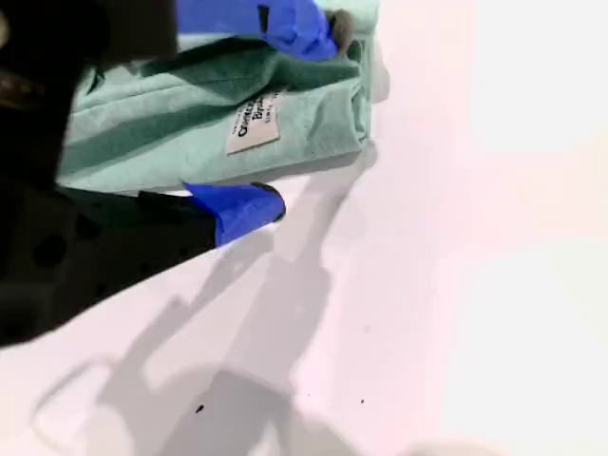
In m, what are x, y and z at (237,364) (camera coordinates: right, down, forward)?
(-0.018, 0.034, 0.096)

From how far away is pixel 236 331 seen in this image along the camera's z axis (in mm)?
100

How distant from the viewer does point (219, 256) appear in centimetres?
10.9

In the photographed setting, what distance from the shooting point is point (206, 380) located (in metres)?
0.100

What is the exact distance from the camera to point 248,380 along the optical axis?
0.094 m

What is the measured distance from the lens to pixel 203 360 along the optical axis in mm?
102

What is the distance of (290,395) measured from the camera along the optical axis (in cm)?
8.7

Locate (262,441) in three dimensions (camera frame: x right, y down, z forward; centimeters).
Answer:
(-1.0, 4.9, 8.7)

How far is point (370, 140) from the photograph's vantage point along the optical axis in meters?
0.095

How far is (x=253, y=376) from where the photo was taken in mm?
93
